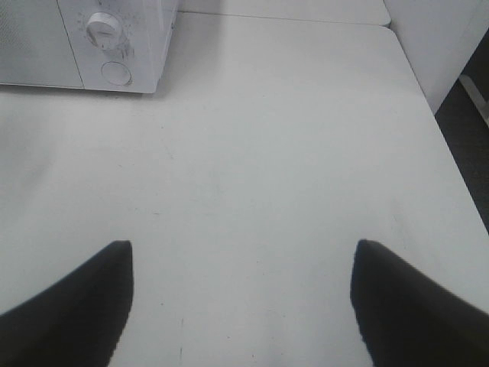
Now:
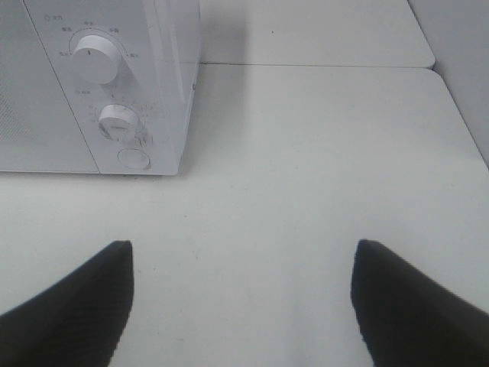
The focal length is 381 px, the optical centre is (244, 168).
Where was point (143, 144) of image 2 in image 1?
[125, 56]
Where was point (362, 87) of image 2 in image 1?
[325, 37]
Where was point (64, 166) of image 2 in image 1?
[52, 80]
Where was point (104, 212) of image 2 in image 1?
[88, 122]
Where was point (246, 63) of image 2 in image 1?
[221, 13]
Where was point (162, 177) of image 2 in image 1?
[141, 97]
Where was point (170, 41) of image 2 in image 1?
out of view
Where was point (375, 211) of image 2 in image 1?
[329, 130]
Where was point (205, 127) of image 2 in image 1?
[182, 61]
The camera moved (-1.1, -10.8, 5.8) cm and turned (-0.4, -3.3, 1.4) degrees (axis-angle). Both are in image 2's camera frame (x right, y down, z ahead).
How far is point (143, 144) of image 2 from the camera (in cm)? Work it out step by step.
Same point in image 1: (125, 56)
Lens distortion: small
With the camera's turn undone = (125, 56) rotated by (0.4, 3.3, -1.4) degrees = (146, 58)
Disparity in y = 58 − 144 = -86 px
Pixels from centre = 58 − 168 = -110 px
Depth = (focal length × move down − pixels from centre × move ahead) ÷ disparity = (381 × (-10.8) − (-110) × 5.8) ÷ (-86) = (-4114.8 − (-638)) ÷ (-86) = -3476.8 ÷ (-86) = 40.4 cm
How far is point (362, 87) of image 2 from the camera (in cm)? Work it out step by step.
Same point in image 1: (325, 37)
Lens distortion: small
With the camera's turn undone = (325, 37) rotated by (0.4, 3.3, -1.4) degrees = (345, 30)
Disparity in y = 30 − 87 = -57 px
Pixels from centre = 30 − 168 = -138 px
Depth = (focal length × move down − pixels from centre × move ahead) ÷ disparity = (381 × (-10.8) − (-138) × 5.8) ÷ (-57) = (-4114.8 − (-800.4)) ÷ (-57) = -3314.4 ÷ (-57) = 58.1 cm
